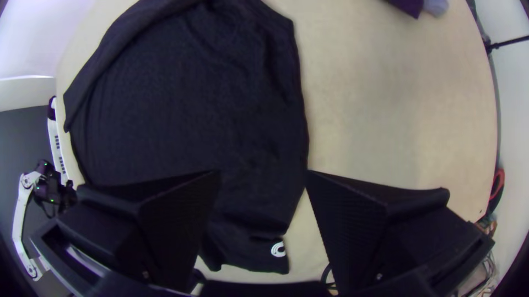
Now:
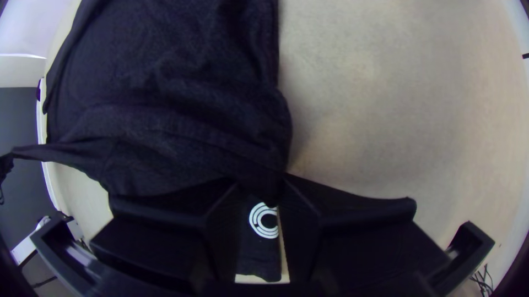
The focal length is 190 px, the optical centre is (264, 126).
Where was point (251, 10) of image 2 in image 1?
[283, 63]
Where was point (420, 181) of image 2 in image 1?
[388, 156]
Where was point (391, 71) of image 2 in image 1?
[365, 95]
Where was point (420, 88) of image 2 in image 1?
[384, 102]
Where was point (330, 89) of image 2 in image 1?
[331, 109]
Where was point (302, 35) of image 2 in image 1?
[314, 78]
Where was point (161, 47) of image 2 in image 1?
[220, 83]
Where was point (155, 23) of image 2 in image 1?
[209, 63]
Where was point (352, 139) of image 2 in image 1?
[344, 135]
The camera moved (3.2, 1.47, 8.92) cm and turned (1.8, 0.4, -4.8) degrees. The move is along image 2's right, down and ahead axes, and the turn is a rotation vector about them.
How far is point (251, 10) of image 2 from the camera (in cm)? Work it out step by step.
In image 1: (283, 63)
Lens distortion: too large to triangulate
Estimated depth ≈ 10.4 cm
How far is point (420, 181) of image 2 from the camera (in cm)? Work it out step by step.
In image 1: (388, 156)
Lens distortion: too large to triangulate
Estimated depth ≈ 9.2 cm
